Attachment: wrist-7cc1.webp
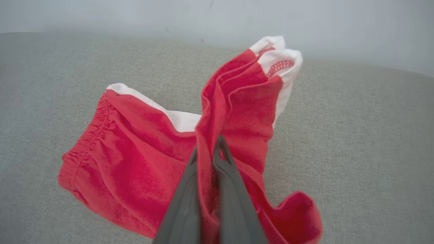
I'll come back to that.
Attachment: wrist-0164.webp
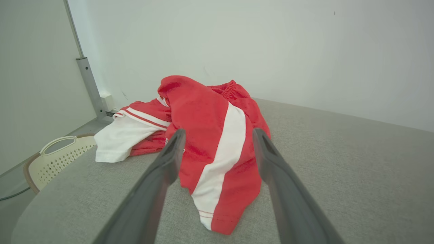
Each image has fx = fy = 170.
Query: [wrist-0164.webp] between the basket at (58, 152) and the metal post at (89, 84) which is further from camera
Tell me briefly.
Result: The metal post is further away.
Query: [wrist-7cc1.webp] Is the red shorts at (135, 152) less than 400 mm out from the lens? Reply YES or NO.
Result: YES
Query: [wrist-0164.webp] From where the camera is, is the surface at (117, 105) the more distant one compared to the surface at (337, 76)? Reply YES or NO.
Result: YES
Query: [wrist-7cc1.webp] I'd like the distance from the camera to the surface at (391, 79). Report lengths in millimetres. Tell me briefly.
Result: It's roughly 259 mm from the lens.
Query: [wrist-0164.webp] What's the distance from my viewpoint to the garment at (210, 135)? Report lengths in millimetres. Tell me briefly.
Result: It's 240 mm away.
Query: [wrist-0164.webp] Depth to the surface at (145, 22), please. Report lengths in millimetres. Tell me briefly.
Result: Somewhere near 650 mm.
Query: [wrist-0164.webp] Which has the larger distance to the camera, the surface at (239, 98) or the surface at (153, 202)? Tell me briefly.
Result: Farther: the surface at (239, 98)
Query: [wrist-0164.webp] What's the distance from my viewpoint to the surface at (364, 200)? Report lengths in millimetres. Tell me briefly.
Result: It's about 208 mm away.
